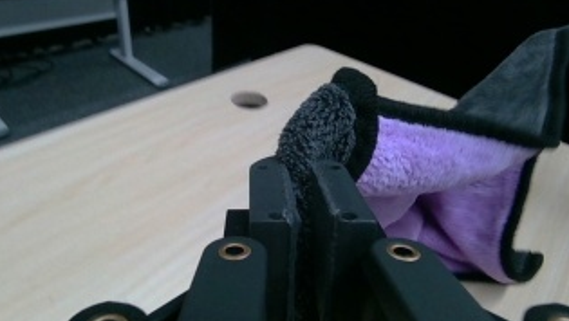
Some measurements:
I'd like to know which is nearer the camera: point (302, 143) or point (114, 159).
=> point (302, 143)
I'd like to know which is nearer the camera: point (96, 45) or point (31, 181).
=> point (31, 181)
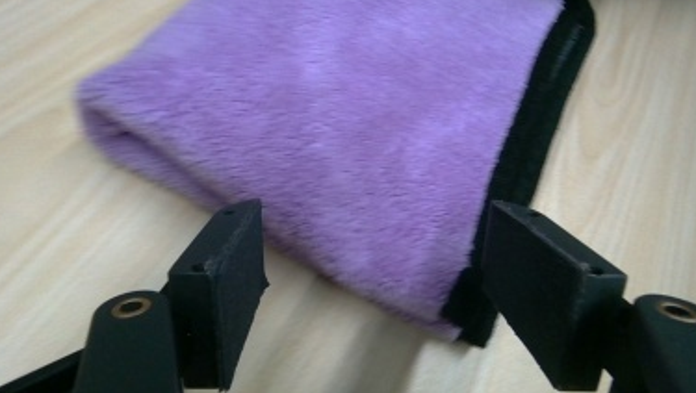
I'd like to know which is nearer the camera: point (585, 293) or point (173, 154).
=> point (585, 293)
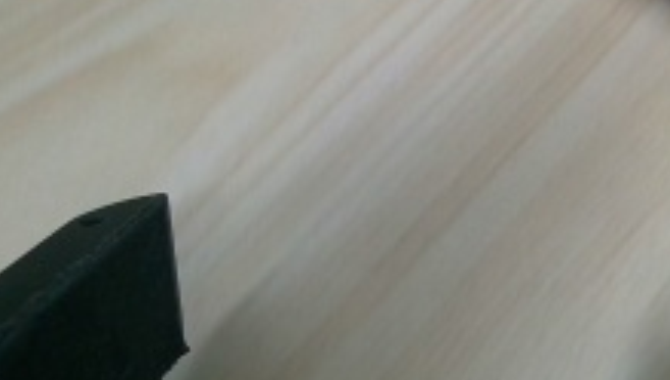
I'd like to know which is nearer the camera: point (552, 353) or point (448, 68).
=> point (552, 353)
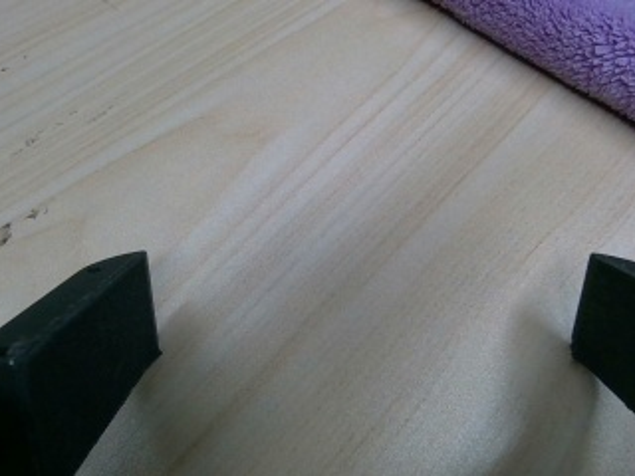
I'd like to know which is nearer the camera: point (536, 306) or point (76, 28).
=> point (536, 306)
